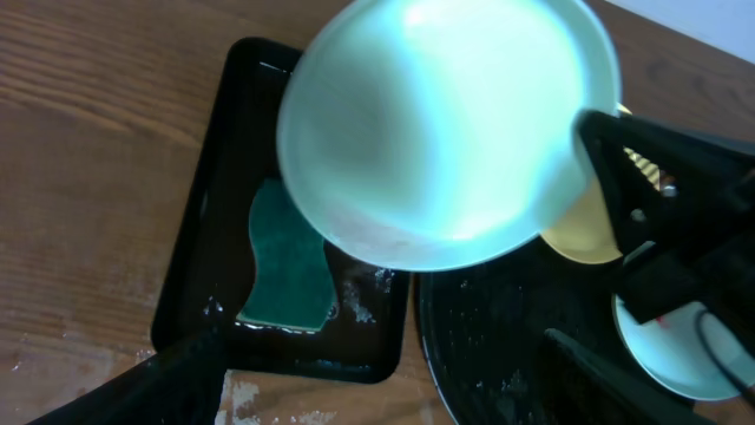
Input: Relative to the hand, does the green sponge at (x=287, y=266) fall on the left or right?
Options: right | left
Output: left
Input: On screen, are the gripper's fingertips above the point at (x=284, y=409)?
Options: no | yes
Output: yes
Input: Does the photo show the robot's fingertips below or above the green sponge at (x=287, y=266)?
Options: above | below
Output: below
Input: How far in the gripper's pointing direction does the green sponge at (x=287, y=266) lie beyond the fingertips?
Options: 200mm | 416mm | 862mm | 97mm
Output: 200mm
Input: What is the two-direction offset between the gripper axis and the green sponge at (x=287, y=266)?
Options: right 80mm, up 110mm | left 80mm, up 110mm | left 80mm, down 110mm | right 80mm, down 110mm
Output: left 80mm, down 110mm
